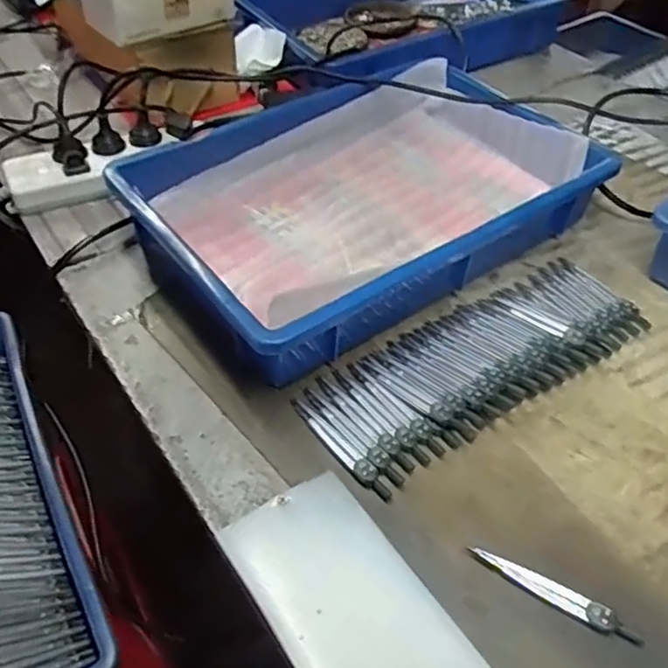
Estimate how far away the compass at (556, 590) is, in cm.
41.9
